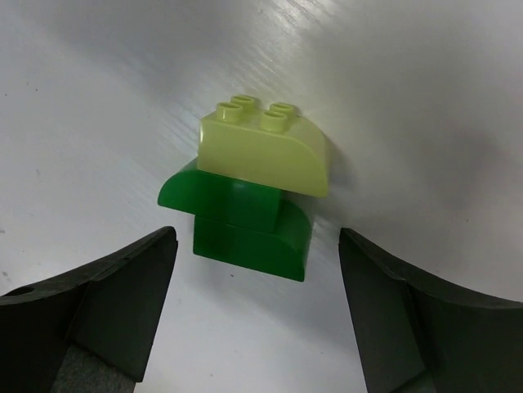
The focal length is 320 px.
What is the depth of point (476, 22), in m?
0.106
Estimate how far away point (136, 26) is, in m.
0.129
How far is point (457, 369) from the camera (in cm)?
6.0
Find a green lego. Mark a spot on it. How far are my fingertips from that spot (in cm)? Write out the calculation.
Where the fingertips would meet: pixel (256, 235), depth: about 14.9 cm
Green lego: pixel (231, 201), depth: about 11.9 cm
Ahead = object depth - fingertip depth = 11.9 - 14.9 = -3.0 cm
Right of the fingertips: about -0.8 cm
Down from the fingertips: about -1.7 cm
Straight-line distance = sqrt(ahead^2 + right^2 + down^2) = sqrt((-3.0)^2 + (-0.8)^2 + (-1.7)^2) = 3.5 cm
